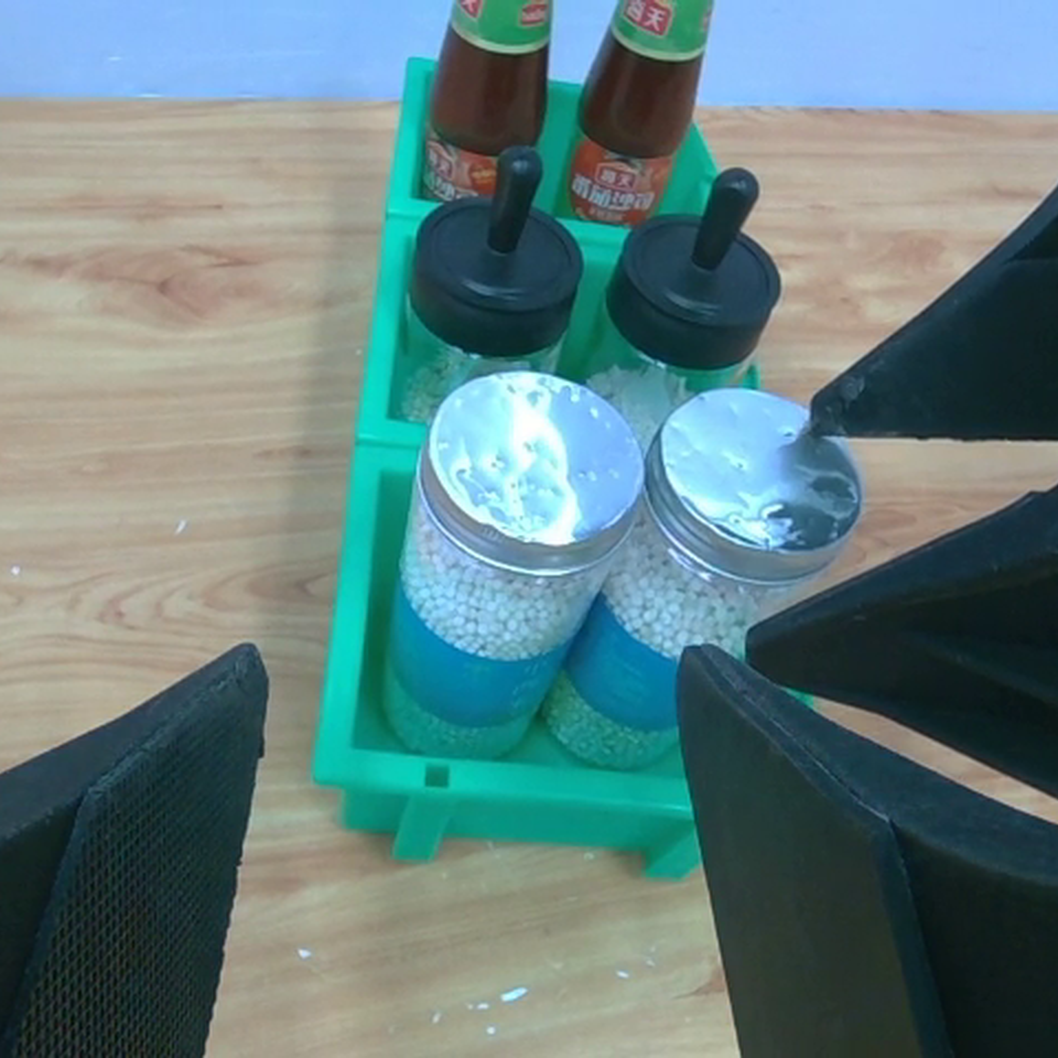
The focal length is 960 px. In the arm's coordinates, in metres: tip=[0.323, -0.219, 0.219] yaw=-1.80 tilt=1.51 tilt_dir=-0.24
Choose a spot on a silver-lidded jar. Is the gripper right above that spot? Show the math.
Silver-lidded jar: pixel (527, 468)
Going straight down, the gripper lands at: (385, 959)
Offset right in the image ≈ 0.019 m
Offset up in the image ≈ 0.080 m
Image right, in the arm's axes = (cos(yaw), sin(yaw)) = (cos(-1.80), sin(-1.80)) = (-0.227, -0.974)
Image up, in the arm's axes = (-sin(yaw), cos(yaw)) = (0.974, -0.227)
Move = offset right × image right + offset up × image up = 0.019 × (-0.227, -0.974) + 0.080 × (0.974, -0.227) = (0.074, -0.037) m
New position = tip + move = (0.323, -0.219) + (0.074, -0.037) = (0.397, -0.256) m
Distance to move = √(0.074² + (-0.037)²) = 0.083 m
Lined up (within 0.02 m)? 0.083 ≥ 0.02, so no
